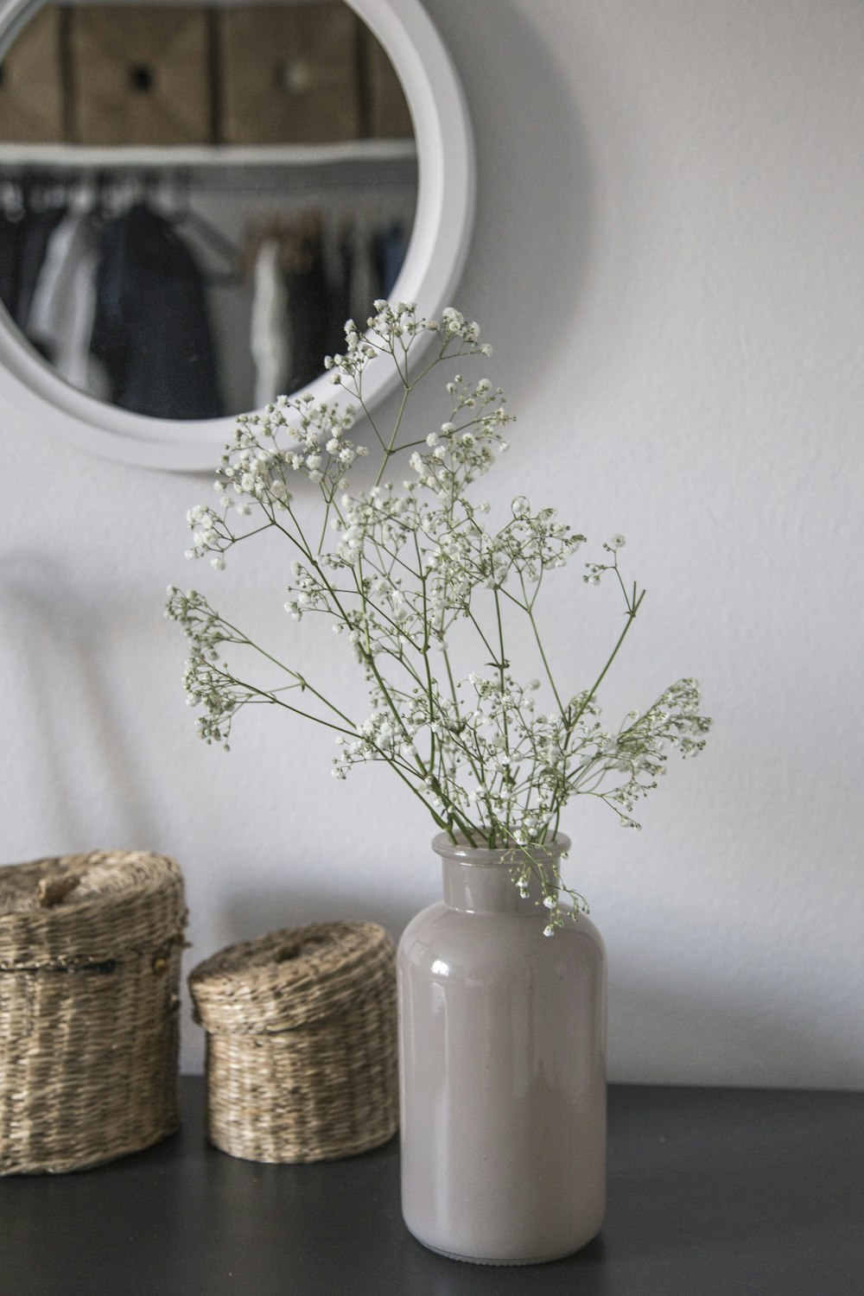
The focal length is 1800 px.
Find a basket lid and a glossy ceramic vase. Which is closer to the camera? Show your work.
Basket lid: pixel (290, 977), depth ~ 97.6 cm
Glossy ceramic vase: pixel (498, 1070), depth ~ 87.5 cm
Depths: 87.5 < 97.6
Closer: glossy ceramic vase
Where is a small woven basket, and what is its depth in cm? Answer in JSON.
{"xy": [301, 1042], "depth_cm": 97.9}
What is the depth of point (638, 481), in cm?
107.6
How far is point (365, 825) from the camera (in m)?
1.11
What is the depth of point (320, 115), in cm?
106.8
